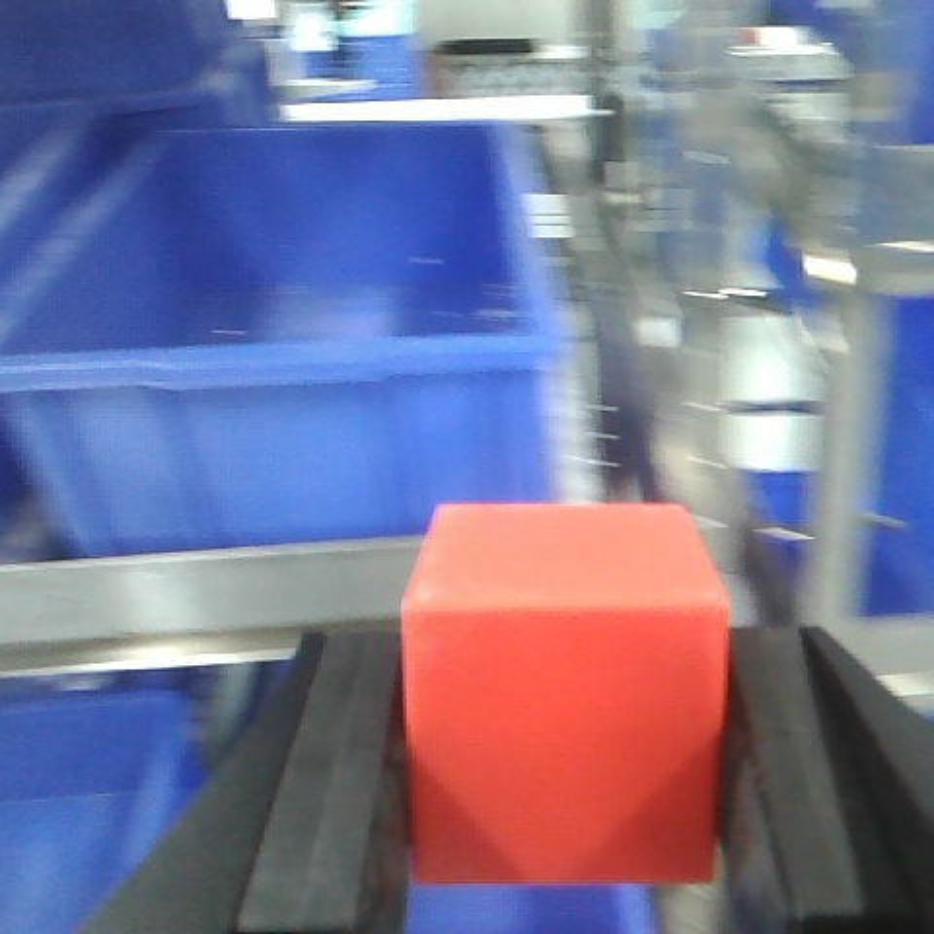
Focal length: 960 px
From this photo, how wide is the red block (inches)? The red block has a width of 1.3 inches.
